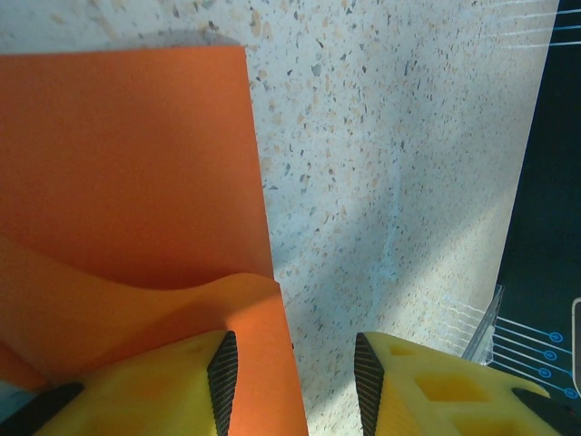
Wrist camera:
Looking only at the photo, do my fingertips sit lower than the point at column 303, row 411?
no

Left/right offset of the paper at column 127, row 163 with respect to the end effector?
3 centimetres to the left

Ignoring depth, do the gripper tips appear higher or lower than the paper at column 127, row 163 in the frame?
lower

